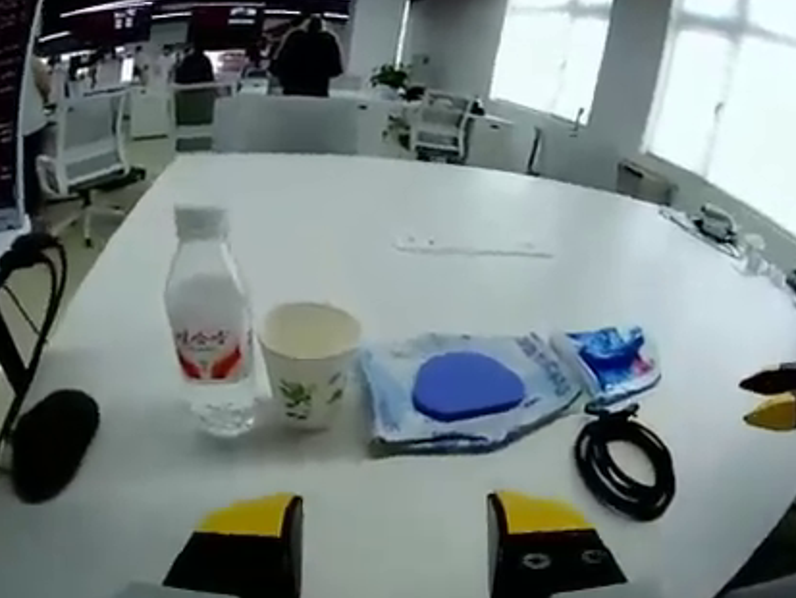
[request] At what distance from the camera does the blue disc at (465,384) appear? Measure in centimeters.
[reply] 35.7 centimeters.
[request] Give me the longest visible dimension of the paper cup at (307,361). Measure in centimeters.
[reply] 9.3 centimeters.
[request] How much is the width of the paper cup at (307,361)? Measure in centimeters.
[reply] 6.3 centimeters.
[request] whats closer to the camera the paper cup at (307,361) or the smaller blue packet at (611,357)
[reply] The paper cup.
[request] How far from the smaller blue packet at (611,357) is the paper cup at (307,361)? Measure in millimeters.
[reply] 337 millimeters.
